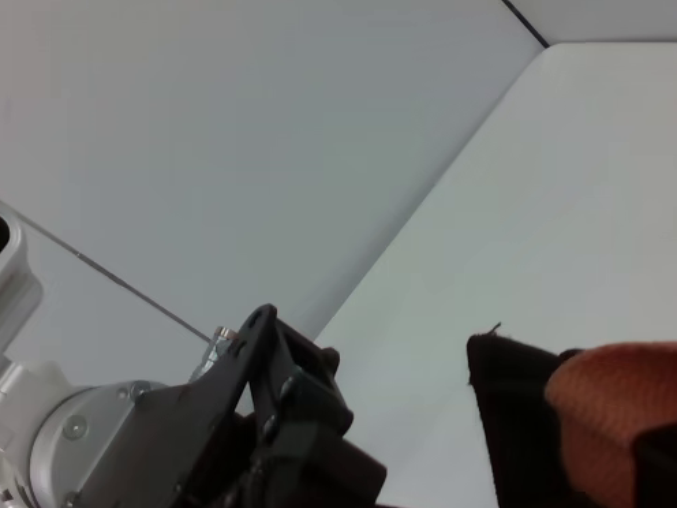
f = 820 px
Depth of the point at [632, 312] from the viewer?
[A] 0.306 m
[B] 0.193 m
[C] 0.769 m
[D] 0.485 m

D

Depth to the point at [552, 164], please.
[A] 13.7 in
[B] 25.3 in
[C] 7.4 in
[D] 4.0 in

B

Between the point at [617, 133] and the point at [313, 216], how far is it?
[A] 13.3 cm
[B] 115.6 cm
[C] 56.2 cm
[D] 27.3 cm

D

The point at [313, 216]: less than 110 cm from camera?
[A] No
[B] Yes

B

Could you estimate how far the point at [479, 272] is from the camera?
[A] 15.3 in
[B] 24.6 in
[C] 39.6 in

B

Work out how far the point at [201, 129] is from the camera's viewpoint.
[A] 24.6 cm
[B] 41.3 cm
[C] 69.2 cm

C

